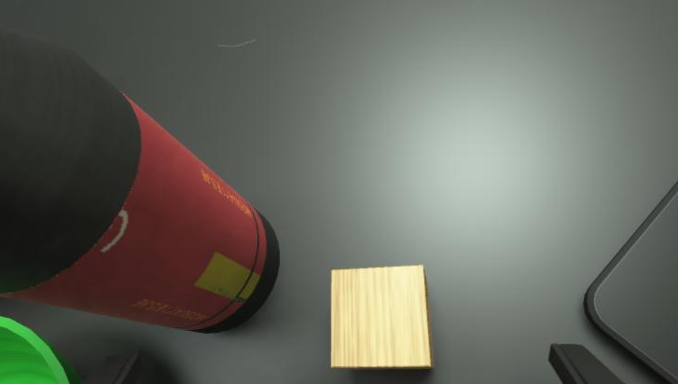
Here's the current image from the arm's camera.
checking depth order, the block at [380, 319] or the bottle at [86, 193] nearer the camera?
the bottle
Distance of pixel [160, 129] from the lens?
11.7 centimeters
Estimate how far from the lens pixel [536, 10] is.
19.7 centimeters
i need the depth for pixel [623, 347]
13.9 centimeters
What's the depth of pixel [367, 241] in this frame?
17.5 centimeters
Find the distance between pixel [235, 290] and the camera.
15.2 centimeters
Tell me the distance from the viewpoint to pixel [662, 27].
18.1 centimeters
